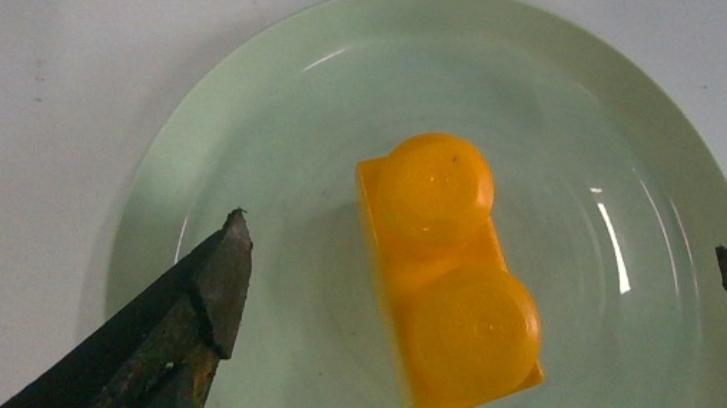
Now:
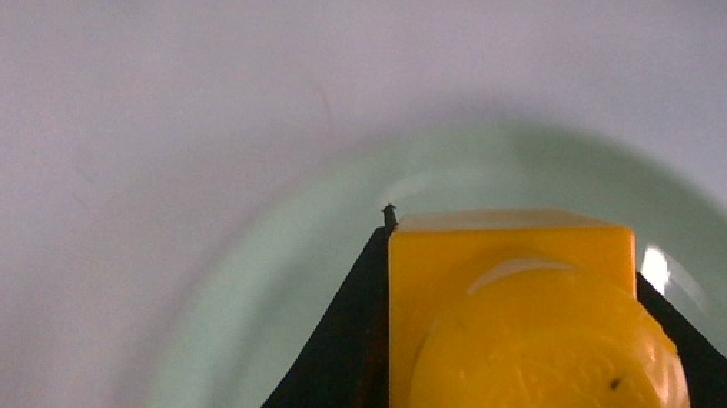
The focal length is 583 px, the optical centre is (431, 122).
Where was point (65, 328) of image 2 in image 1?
[47, 222]
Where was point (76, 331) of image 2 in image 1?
[58, 223]
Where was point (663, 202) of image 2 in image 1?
[563, 44]
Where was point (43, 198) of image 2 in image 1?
[8, 118]
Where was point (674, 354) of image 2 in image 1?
on the gripper
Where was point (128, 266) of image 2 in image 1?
[99, 163]
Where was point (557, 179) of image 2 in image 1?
[473, 39]
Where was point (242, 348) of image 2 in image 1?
[216, 209]
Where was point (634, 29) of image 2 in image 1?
out of view
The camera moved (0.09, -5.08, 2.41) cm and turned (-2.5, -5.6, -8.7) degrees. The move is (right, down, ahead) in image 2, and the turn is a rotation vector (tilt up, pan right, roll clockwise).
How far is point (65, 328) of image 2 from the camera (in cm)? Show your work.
Same point in image 1: (47, 222)
Lens distortion: small
Corrected for the turn = (47, 222) rotated by (2.5, 5.6, 8.7) degrees = (117, 140)
Shift in y = 140 - 328 = -188 px
Pixels from centre = 140 - 122 = 18 px
Depth = (focal length · move down - pixels from centre · move ahead) / shift = (583 · (-5.08) - 18 · 2.41) / (-188) = (-2961.64 - 43.38) / (-188) = -3005.02 / (-188) = 16.0 cm
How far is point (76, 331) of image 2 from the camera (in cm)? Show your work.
Same point in image 1: (58, 223)
Lens distortion: small
Corrected for the turn = (58, 223) rotated by (2.5, 5.6, 8.7) degrees = (127, 142)
Shift in y = 142 - 331 = -189 px
Pixels from centre = 142 - 122 = 20 px
Depth = (focal length · move down - pixels from centre · move ahead) / shift = (583 · (-5.08) - 20 · 2.41) / (-189) = (-2961.64 - 48.2) / (-189) = -3009.84 / (-189) = 15.9 cm
